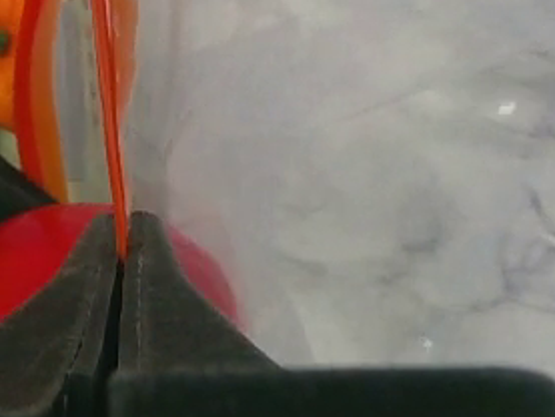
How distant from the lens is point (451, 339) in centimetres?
36.0

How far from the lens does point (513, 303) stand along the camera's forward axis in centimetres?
35.1

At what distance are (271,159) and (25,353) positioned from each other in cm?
30.7

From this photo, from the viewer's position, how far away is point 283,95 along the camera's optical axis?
0.382 m

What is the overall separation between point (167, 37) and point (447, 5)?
0.139m

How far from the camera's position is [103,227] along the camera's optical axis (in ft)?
0.425

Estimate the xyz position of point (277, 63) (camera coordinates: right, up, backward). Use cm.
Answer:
(0.0, 7.1, -38.3)

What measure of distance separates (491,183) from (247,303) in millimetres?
125

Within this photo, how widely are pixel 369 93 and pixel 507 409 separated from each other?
341 millimetres

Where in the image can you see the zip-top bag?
[357,43]

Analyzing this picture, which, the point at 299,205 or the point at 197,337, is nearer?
the point at 197,337

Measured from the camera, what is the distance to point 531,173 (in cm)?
34.8

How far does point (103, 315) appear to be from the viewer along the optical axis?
0.094 m

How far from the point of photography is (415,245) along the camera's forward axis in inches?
14.33

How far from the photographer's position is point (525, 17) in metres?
0.348

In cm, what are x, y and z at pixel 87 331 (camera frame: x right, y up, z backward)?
(-2.2, -1.4, -8.8)

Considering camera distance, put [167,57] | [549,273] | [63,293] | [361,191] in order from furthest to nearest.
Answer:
[167,57] > [361,191] > [549,273] > [63,293]

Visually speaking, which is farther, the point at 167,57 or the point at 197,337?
the point at 167,57
